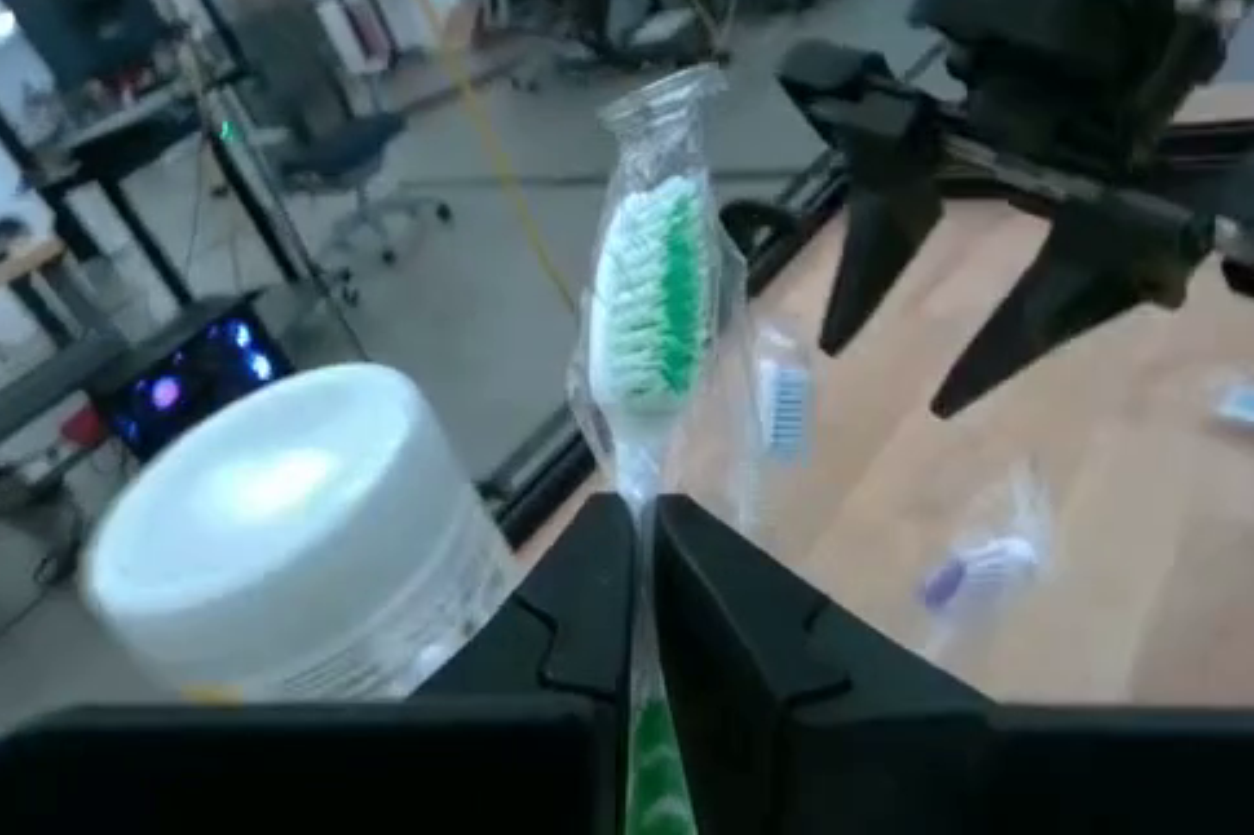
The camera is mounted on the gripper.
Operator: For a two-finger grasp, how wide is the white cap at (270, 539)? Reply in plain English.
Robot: To fit around the white cap at (270, 539), the fingers should spread 96 millimetres.
